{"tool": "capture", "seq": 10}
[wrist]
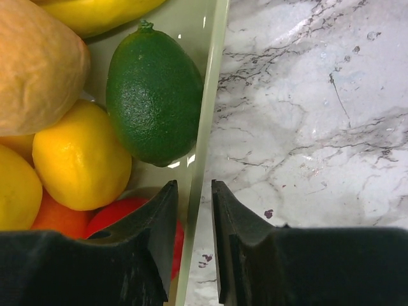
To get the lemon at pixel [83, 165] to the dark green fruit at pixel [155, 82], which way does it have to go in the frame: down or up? up
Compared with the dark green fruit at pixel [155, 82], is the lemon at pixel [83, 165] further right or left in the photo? left
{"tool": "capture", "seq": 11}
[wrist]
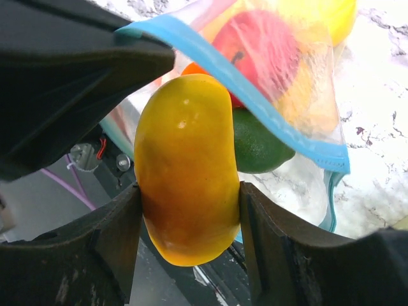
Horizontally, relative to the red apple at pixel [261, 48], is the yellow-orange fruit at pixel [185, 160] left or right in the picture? left
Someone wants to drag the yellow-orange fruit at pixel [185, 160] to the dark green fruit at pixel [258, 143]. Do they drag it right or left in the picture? right
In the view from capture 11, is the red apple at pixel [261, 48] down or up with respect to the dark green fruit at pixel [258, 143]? up
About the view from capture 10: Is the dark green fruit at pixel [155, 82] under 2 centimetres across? Nope
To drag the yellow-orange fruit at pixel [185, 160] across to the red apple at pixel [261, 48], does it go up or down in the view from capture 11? up
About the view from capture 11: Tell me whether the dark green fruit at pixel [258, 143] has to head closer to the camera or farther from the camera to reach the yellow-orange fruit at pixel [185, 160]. closer
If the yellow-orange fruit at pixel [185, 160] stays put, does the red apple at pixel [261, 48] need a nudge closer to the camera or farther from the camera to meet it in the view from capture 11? closer
